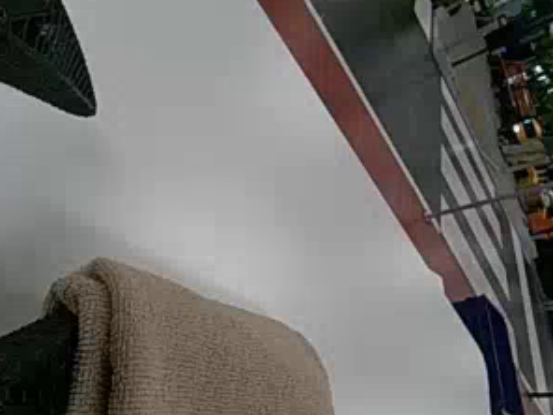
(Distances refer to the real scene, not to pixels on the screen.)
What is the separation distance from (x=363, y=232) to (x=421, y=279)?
6.76 inches

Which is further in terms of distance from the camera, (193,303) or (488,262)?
(488,262)

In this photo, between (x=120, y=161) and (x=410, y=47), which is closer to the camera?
(x=120, y=161)

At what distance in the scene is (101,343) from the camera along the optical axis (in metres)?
0.153

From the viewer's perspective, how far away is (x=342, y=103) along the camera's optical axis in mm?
2917

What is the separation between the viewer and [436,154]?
4.442 meters

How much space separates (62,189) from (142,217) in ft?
0.167

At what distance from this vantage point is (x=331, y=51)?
2.994 m

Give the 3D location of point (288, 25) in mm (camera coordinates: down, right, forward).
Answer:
(-1150, 73, 2557)

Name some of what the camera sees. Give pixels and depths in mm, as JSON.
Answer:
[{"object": "towel", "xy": [200, 361], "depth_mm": 178}]

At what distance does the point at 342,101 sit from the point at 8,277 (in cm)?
291.6

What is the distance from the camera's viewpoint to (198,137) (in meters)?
0.306

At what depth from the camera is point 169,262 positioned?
25.2 cm

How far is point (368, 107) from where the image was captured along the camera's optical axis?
3241 millimetres

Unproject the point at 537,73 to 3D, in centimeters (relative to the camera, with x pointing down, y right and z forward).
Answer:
(-277.7, 539.6, 867.7)

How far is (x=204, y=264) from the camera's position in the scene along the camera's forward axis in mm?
276

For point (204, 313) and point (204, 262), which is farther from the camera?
point (204, 262)

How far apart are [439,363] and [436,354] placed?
15 mm
